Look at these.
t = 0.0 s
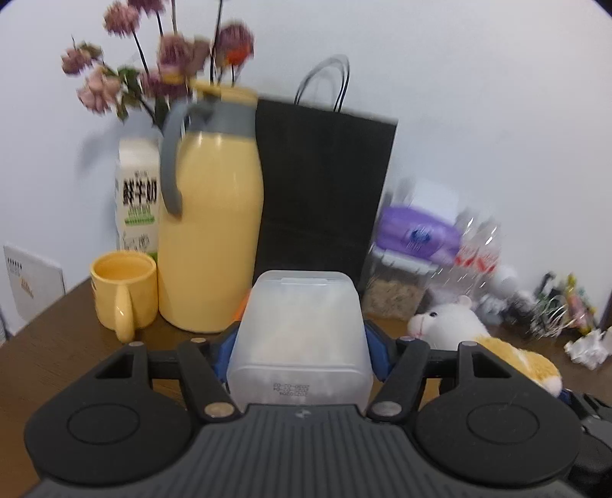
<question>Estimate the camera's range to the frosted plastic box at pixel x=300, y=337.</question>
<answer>about 11.1 cm</answer>
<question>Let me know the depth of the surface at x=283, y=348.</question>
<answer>about 10.6 cm</answer>
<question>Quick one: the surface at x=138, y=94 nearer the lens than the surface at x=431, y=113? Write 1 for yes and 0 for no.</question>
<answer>1</answer>
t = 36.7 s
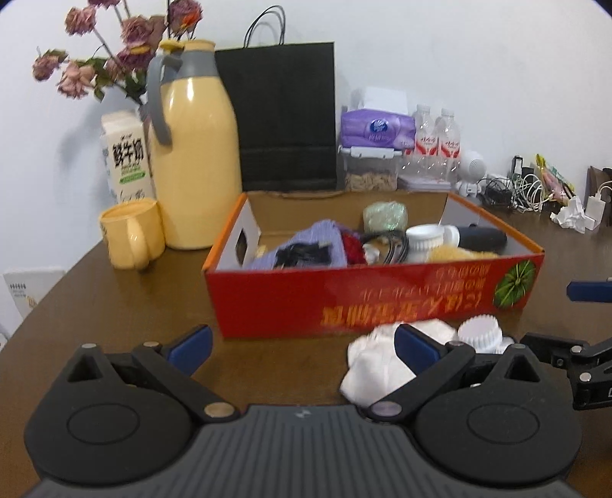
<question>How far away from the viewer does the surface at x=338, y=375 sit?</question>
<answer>about 20.3 cm</answer>
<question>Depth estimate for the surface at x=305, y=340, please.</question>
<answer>about 24.0 cm</answer>
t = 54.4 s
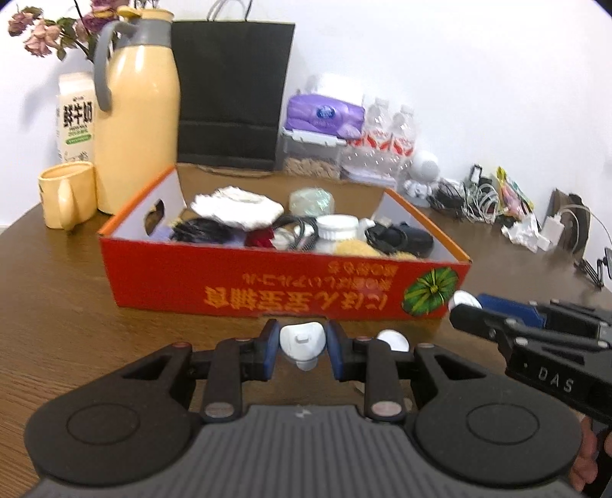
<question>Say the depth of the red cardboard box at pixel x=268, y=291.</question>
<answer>about 22.3 cm</answer>
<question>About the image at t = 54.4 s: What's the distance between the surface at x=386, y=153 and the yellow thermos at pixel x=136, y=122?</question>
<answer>about 51.0 cm</answer>
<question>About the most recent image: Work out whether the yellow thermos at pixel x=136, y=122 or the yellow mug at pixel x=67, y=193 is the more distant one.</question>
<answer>the yellow thermos</answer>
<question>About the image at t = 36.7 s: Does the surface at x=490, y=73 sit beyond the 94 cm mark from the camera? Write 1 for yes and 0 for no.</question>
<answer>0</answer>
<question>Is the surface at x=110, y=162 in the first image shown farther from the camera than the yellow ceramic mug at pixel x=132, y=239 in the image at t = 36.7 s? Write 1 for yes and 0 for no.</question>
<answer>1</answer>
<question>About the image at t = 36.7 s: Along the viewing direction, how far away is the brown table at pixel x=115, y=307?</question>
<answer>about 27.9 cm</answer>
